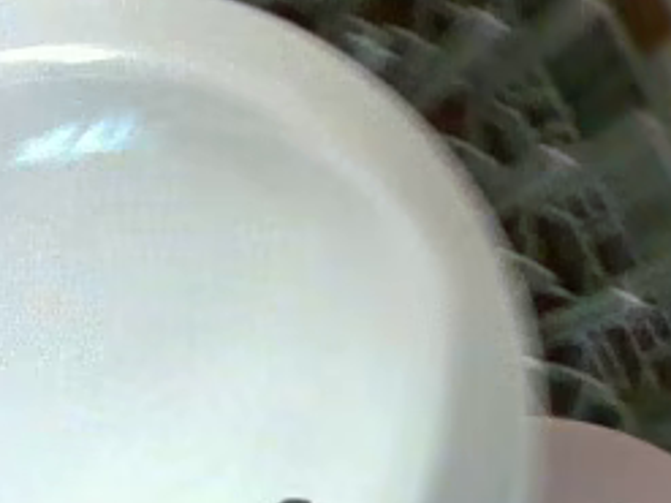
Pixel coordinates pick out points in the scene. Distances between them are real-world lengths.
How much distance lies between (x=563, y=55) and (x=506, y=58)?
2.8 cm

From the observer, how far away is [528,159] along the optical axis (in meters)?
0.352

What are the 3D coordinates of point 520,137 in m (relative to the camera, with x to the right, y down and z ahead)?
(0.076, -0.047, 0.355)

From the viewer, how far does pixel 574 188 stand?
0.355 meters

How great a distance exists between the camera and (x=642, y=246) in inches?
14.39

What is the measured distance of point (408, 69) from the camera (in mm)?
338

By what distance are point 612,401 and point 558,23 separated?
0.159m

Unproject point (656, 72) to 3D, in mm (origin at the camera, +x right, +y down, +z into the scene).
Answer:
(138, -77, 362)

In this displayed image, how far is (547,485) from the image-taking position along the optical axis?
0.800 ft

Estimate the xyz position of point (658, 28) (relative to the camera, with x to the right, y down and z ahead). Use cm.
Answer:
(14.0, -9.7, 36.5)

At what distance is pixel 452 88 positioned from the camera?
1.125ft

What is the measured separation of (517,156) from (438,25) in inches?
2.43

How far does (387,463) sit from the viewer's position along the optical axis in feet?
0.803

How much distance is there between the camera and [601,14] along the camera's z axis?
1.178 feet

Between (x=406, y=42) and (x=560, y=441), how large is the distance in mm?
163

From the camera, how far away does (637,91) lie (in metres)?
0.363
